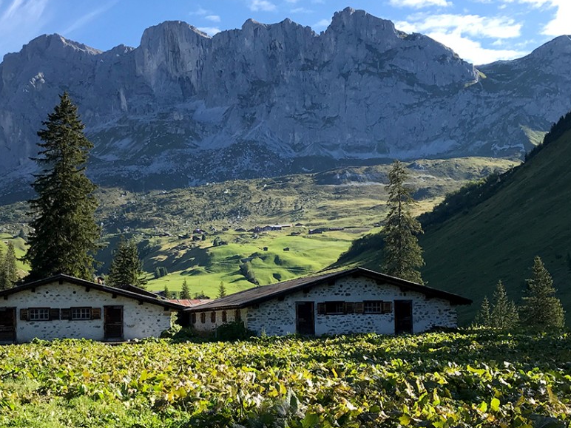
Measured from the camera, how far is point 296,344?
2599 centimetres

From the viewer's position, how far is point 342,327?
125ft

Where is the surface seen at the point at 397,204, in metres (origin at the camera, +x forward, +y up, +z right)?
(68.72, 0.75, 12.73)

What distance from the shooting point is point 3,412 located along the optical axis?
1017 centimetres

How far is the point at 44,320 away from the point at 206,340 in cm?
1071

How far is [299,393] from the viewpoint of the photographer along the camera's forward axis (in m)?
9.73

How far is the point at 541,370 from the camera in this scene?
14168 millimetres

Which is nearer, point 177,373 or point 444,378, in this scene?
point 444,378

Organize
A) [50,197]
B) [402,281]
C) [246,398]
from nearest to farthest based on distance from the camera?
[246,398] < [402,281] < [50,197]

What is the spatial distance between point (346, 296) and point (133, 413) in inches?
1144

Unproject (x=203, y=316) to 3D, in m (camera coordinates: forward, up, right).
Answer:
(45.01, -8.16, -6.43)

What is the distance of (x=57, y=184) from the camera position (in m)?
50.2

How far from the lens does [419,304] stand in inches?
1550

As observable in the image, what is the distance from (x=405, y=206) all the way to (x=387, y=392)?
6191cm

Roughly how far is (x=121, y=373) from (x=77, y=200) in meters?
38.7

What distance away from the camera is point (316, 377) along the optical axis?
1242cm

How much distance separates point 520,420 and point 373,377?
507 centimetres

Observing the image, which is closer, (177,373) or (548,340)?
(177,373)

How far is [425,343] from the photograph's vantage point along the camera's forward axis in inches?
1023

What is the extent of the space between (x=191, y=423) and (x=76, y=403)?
383 centimetres

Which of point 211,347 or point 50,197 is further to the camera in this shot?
point 50,197

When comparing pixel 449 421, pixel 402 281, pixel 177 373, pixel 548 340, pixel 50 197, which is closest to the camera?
pixel 449 421

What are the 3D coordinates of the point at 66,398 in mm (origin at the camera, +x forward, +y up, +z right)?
(11975, -3959, -4704)
